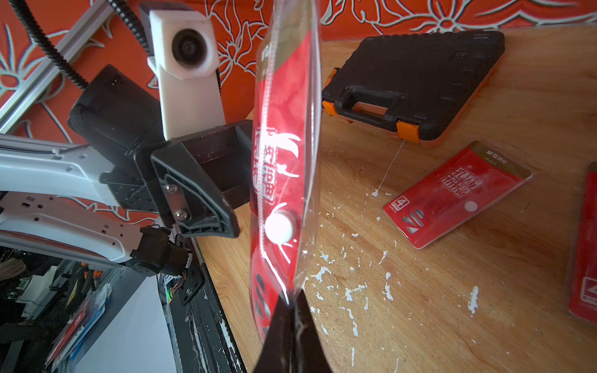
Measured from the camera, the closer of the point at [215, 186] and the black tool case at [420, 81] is the point at [215, 186].
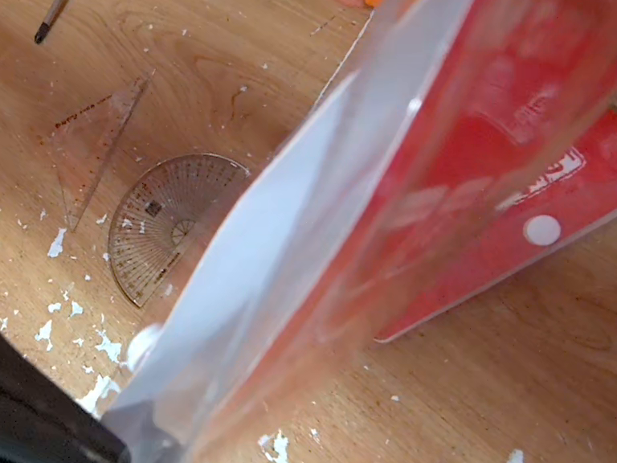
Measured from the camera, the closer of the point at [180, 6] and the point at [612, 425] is the point at [612, 425].
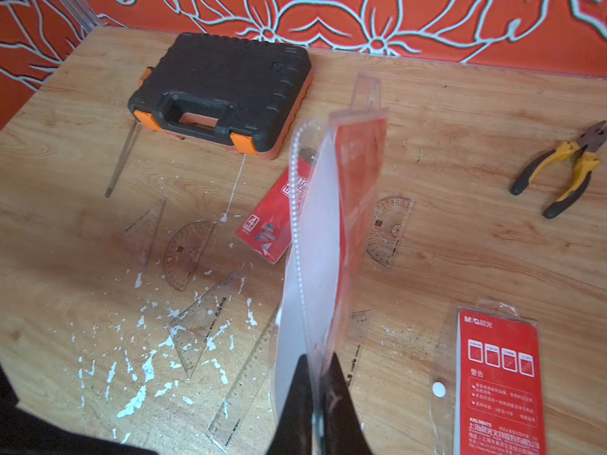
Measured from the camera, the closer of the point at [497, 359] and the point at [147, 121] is the point at [497, 359].
